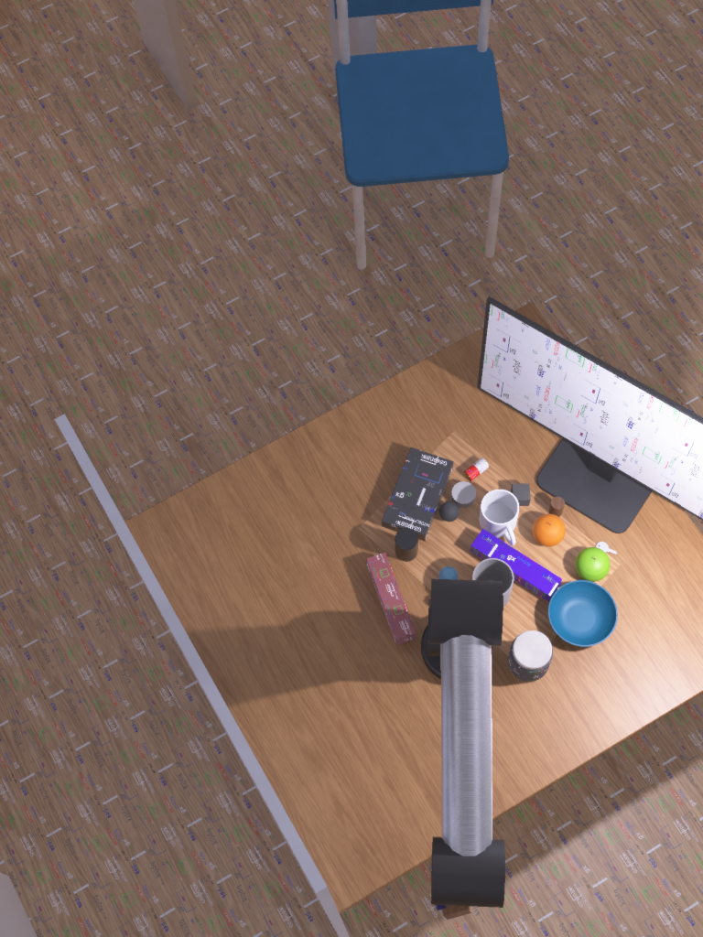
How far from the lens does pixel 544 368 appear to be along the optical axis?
272.4 centimetres

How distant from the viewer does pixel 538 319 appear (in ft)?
10.377

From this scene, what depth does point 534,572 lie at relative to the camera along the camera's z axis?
2893 mm

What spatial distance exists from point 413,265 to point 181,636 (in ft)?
6.809

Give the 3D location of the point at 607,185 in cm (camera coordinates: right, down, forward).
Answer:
(77.1, -85.4, 426.4)

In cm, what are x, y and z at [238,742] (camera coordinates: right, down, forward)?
(-18.3, 44.3, 228.6)

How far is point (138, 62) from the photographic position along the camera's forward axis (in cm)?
450.1

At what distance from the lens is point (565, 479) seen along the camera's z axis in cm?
300.2

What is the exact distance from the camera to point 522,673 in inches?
109.97

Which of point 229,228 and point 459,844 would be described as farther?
point 229,228

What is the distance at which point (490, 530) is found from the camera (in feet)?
9.648

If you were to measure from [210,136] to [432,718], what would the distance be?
2.263 meters

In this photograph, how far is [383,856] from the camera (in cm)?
272.4

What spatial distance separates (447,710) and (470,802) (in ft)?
0.501

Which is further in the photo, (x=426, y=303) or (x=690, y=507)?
(x=426, y=303)

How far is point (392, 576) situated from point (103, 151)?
2.083 meters

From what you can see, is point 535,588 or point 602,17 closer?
point 535,588
